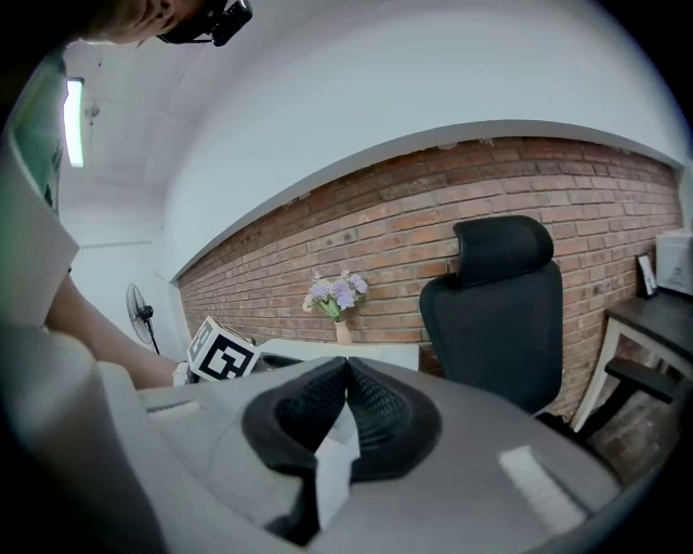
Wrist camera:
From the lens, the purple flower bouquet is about 531 mm away.
